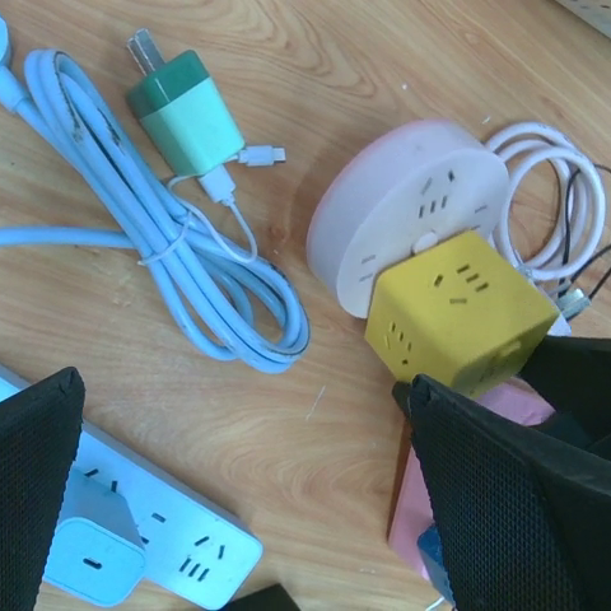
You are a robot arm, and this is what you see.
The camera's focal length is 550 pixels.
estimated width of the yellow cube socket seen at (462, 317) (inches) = 3.0
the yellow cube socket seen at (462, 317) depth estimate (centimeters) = 24.4
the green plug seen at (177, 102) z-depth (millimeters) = 217
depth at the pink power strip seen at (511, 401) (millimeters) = 305
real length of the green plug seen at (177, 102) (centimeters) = 6.0
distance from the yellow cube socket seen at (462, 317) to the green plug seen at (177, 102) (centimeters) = 15.2
